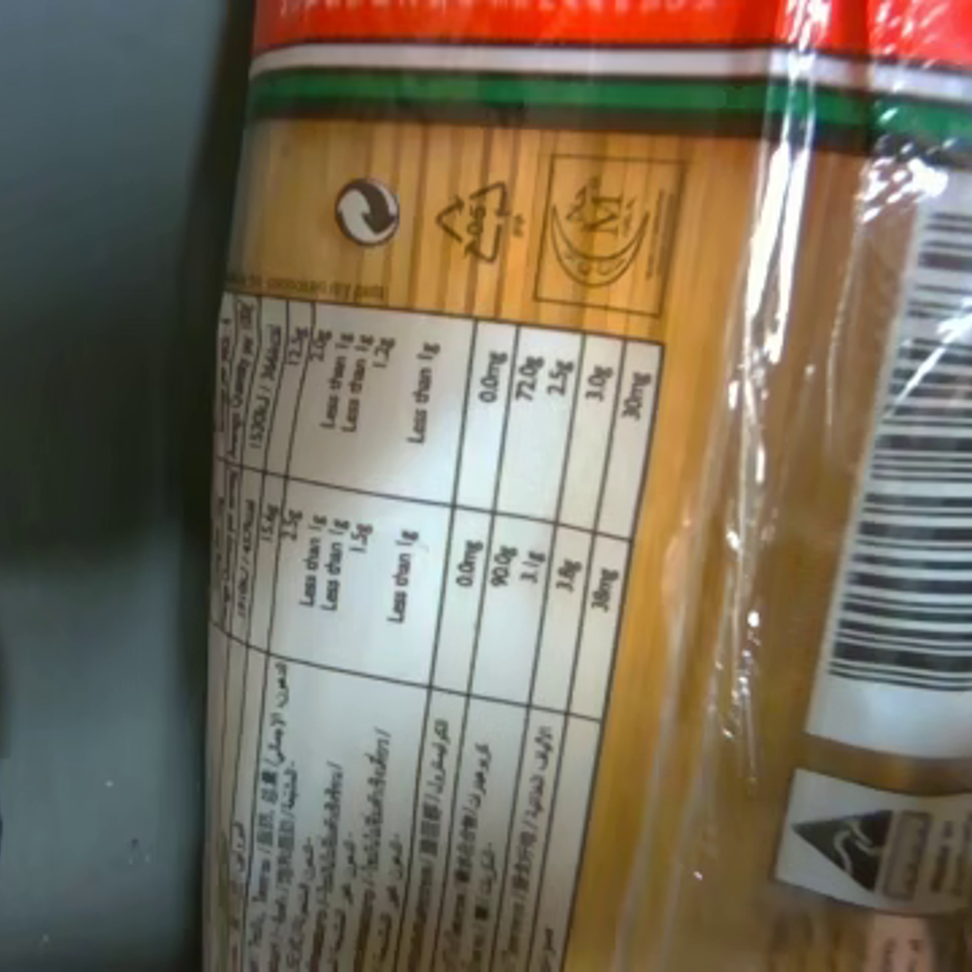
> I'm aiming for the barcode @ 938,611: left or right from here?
right
